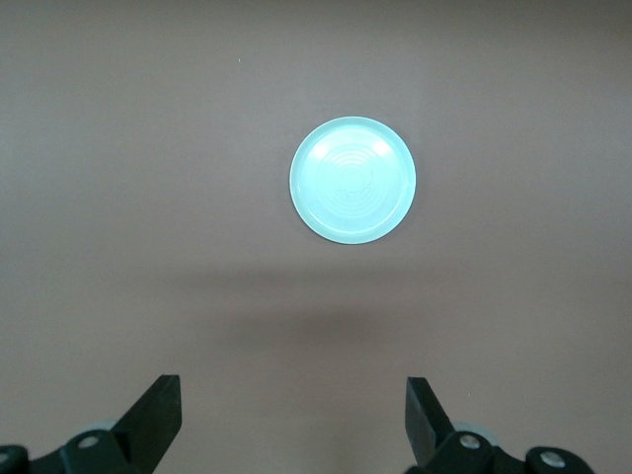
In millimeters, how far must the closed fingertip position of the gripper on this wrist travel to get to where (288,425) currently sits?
519

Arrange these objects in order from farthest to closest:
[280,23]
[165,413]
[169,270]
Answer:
[169,270]
[280,23]
[165,413]

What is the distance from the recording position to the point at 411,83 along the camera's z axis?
55.8 centimetres

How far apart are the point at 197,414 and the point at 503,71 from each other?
712 mm

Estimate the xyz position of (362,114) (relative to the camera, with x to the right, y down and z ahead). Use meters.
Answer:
(0.065, -0.188, 0.563)

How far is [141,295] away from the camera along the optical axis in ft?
1.950

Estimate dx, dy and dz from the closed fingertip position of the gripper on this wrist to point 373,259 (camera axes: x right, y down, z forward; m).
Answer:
(0.094, -0.035, 0.426)

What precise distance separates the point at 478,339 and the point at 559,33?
1.548 feet

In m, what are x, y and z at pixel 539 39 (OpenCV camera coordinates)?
(0.321, -0.293, 0.552)

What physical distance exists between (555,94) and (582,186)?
144 mm

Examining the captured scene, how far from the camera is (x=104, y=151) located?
0.566 meters

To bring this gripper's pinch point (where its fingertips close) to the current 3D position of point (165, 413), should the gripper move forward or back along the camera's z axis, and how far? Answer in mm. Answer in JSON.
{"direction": "back", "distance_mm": 29}

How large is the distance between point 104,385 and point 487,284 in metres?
0.632

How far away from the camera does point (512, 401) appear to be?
24.46 inches

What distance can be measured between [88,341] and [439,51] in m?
0.696

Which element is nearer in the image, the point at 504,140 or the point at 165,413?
the point at 165,413

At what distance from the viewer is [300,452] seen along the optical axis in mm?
630

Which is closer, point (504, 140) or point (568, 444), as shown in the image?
point (504, 140)

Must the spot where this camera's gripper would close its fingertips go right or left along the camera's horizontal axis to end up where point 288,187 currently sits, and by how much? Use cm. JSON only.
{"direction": "left", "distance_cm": 3.5}

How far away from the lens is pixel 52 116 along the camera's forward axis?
559 mm

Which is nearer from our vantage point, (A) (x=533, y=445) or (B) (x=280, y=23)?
(B) (x=280, y=23)

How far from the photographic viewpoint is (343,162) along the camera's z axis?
1.872 feet

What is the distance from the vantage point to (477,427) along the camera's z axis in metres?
0.625

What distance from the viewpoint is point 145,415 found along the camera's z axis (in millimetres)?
120

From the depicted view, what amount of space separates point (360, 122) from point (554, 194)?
1.036ft

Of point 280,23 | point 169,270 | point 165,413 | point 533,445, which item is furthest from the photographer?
point 533,445

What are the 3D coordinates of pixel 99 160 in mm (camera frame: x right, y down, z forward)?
(-329, -121, 568)
